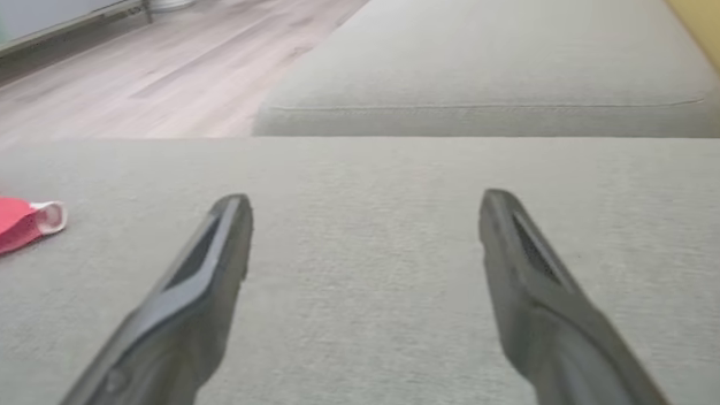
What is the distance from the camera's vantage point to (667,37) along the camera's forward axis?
68.4 cm

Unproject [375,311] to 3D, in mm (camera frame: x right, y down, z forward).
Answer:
(7, 51, 270)

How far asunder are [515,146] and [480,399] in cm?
24.3

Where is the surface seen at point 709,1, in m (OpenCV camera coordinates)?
(0.466, -0.268, 0.733)

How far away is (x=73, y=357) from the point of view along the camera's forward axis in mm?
276

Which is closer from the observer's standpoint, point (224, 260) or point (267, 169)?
point (224, 260)

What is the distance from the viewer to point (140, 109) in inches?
71.16

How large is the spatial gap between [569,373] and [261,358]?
0.663 feet

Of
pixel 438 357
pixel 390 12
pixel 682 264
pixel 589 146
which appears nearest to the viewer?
pixel 438 357

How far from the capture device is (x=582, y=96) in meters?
0.58

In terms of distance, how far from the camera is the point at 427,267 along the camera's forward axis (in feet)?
0.95

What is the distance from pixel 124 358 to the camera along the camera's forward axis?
7.6 centimetres

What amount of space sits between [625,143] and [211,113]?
1.44 meters

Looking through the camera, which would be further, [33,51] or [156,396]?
[33,51]

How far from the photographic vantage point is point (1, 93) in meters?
2.21

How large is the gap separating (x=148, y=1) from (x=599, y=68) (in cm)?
319.2

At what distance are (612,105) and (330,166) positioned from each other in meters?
0.33

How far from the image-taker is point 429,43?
2.366 feet

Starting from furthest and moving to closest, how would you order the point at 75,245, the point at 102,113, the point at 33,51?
the point at 33,51 → the point at 102,113 → the point at 75,245

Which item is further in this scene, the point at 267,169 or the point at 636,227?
the point at 267,169

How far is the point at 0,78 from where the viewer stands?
2.42 m

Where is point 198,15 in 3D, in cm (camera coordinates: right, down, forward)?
(-92.2, -106.8, 316.7)
